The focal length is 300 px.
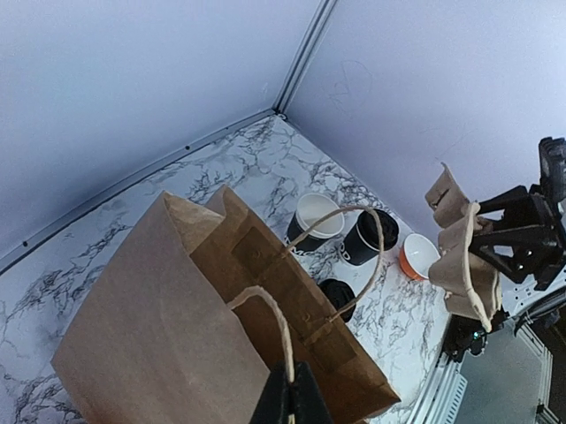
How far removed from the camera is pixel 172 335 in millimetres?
163

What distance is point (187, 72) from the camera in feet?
1.589

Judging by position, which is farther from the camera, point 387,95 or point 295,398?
point 387,95

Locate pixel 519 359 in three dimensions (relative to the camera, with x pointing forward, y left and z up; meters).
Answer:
(0.643, -0.696, -0.425)

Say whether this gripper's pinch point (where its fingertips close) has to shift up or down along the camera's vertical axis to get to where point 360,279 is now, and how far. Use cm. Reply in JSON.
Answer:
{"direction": "down", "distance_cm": 7.6}

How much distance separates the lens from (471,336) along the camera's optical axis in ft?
1.936

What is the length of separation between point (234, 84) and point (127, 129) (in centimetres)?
27.5

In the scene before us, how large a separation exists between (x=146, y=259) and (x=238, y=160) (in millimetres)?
522

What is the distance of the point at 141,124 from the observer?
48.8cm

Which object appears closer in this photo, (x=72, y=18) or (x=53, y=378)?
(x=72, y=18)

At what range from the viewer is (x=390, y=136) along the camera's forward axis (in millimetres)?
736

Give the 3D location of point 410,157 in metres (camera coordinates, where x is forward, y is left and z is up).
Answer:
(0.732, -0.322, 0.158)

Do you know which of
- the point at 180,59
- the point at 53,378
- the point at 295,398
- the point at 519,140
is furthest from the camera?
the point at 519,140

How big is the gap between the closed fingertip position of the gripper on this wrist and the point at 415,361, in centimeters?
56.6

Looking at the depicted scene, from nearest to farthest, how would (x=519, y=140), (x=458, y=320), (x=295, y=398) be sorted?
(x=295, y=398), (x=519, y=140), (x=458, y=320)

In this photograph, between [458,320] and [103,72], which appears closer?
[103,72]

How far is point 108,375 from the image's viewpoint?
185 mm

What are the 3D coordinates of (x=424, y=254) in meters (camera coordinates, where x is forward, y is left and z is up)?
(0.667, -0.327, -0.089)

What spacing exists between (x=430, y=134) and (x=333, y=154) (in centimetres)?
29.9

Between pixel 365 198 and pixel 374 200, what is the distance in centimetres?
2.9

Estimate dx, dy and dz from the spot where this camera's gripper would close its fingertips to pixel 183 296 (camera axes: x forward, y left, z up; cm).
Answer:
(7.0, 6.2, 0.7)

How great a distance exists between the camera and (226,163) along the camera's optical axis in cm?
65.3

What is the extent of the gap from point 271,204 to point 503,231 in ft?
1.547

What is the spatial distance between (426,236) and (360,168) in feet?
0.928

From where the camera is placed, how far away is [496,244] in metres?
0.230

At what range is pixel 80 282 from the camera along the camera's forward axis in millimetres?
399

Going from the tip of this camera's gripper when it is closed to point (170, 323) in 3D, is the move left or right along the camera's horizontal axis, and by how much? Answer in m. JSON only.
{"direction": "left", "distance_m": 0.073}
